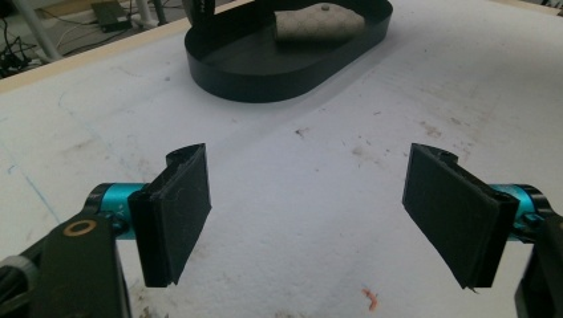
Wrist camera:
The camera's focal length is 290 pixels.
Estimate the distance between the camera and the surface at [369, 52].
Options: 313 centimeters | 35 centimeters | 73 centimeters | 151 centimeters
35 centimeters
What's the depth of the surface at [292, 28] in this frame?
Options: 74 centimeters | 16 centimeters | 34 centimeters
34 centimeters
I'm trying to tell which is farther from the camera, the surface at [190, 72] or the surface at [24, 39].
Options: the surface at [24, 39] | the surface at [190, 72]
the surface at [24, 39]
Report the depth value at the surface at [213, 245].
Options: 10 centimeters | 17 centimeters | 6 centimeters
17 centimeters
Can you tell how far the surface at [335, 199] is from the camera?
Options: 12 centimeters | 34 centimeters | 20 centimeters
20 centimeters
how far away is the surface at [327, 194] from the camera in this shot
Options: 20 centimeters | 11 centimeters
20 centimeters
